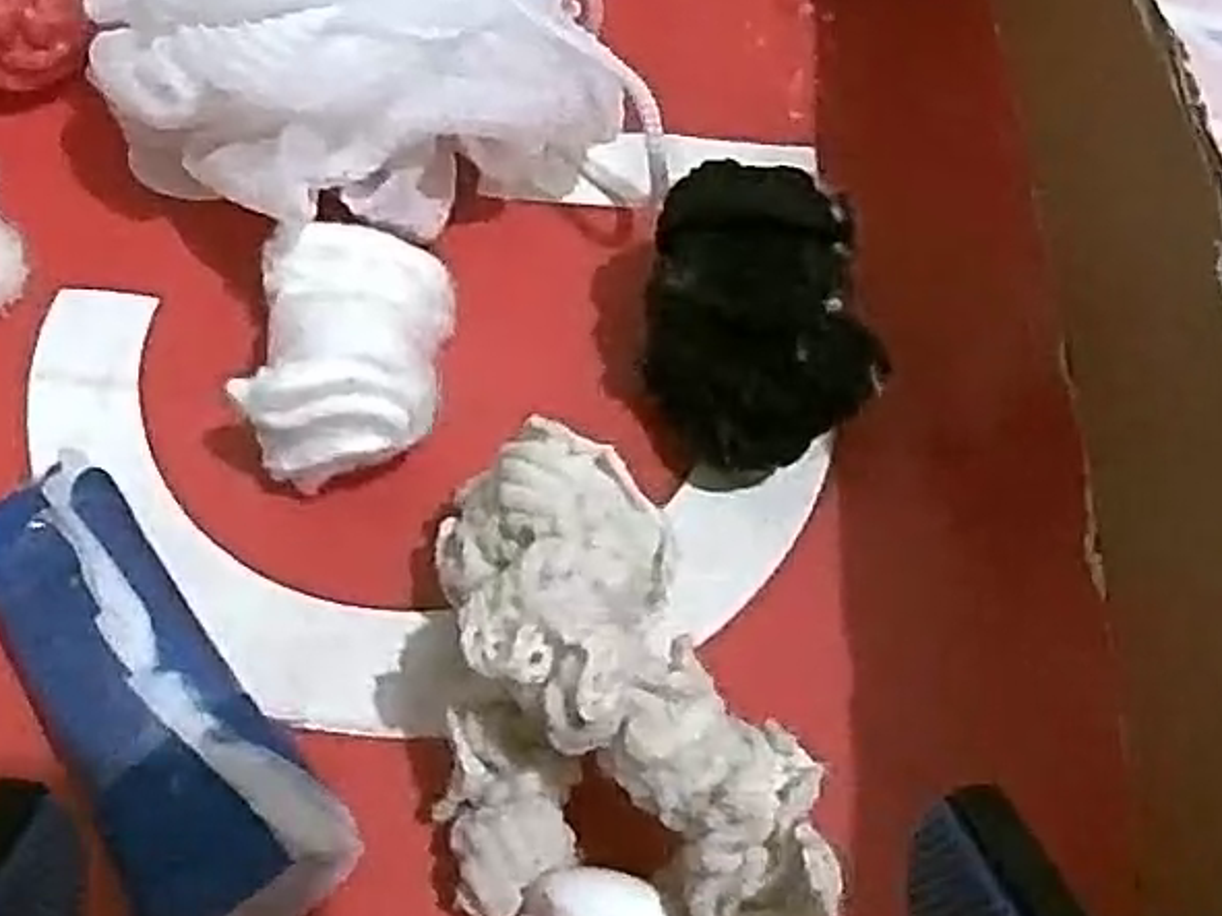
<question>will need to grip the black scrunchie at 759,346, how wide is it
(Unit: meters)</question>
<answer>Approximately 0.035m.</answer>
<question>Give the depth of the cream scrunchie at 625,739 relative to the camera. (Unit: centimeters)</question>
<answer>Somewhere near 13.8cm.</answer>
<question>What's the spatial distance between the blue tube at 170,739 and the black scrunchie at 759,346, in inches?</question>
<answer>Best guess: 4.0in.</answer>
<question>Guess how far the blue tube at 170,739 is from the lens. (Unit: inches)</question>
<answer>Somewhere near 6.2in.</answer>
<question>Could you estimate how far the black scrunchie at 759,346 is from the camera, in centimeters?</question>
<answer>That's 18.6cm.</answer>
